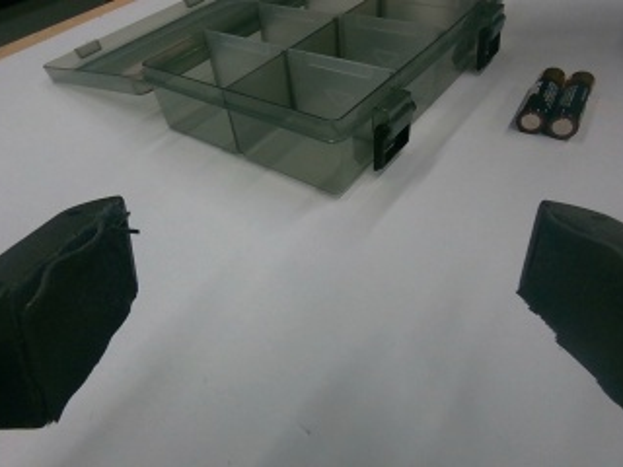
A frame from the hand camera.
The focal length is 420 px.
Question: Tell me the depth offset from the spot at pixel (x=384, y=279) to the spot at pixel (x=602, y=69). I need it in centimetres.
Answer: about 9.8 cm

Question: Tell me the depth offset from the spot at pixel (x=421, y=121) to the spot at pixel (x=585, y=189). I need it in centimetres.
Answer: about -4.7 cm

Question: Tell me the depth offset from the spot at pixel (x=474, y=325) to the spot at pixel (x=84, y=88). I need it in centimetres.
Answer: about 15.5 cm

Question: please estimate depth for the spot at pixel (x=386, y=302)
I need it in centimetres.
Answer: about 15.8 cm

